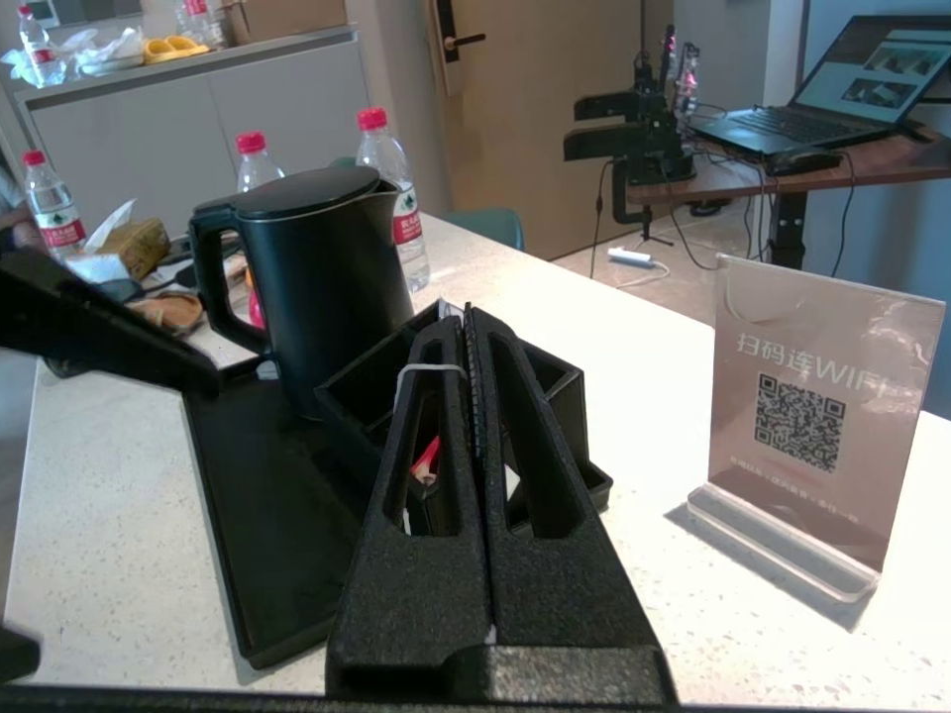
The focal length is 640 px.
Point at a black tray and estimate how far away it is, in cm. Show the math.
Location: (283, 511)
Edges: (211, 525), (350, 493)
Apparent size = sqrt((350 - 211)^2 + (525 - 493)^2) = 143 px
Actual size ≈ 10.1 cm
Depth = focal length * actual size / apparent size = 640 * 10.1 / 143 = 45.2 cm
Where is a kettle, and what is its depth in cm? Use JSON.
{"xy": [310, 221], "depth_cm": 46.4}
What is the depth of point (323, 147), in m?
2.146
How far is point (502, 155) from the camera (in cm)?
249.8
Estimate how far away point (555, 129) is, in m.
2.524
